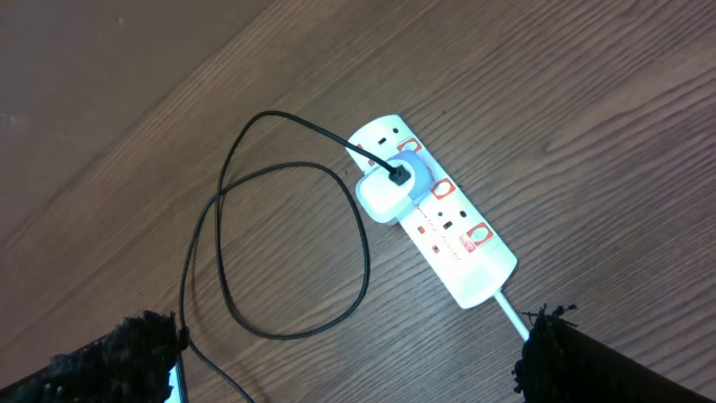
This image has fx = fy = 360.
Operator: farther from camera: the point at (140, 129) than the point at (465, 143)?
Robot: yes
Operator: Not the pixel distance, the real one: how far is the point at (621, 41) from the point at (614, 95), in inches? No need to be exact.
Robot: approx. 2 in
Operator: Camera-to-point at (84, 337) range, in inches? No need to be exact.
Robot: approx. 19 in
